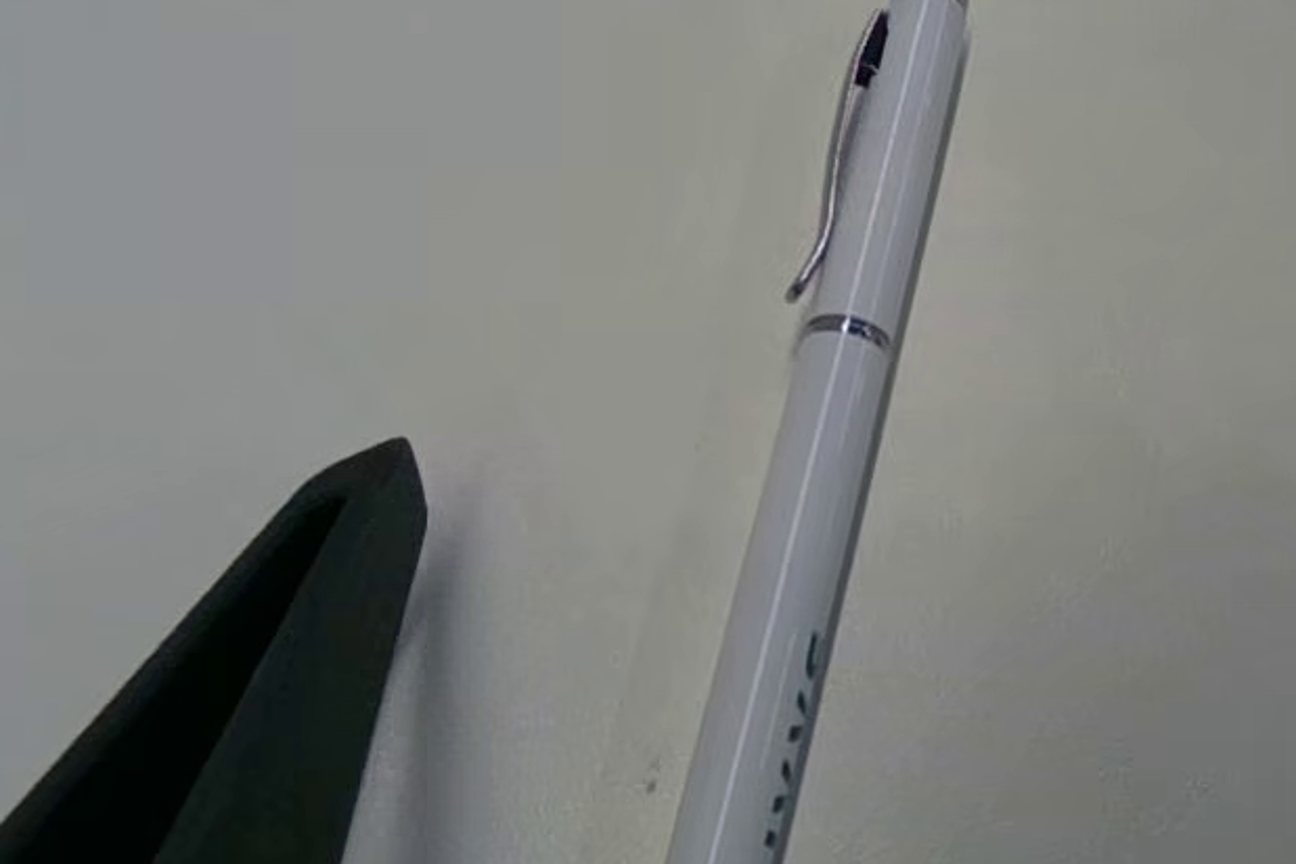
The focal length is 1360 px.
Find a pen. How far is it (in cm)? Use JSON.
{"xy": [899, 86], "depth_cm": 15.0}
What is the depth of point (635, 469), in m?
0.14
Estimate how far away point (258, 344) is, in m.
0.15
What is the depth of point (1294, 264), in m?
0.15
